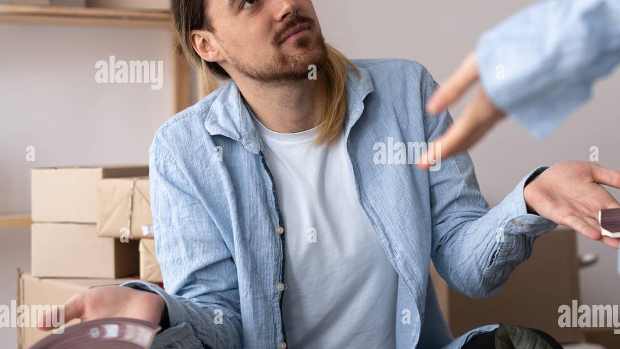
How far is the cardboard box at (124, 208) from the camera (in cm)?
174.5
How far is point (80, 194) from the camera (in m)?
1.852
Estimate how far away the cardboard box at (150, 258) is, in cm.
174.2
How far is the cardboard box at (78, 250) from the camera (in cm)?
184.0
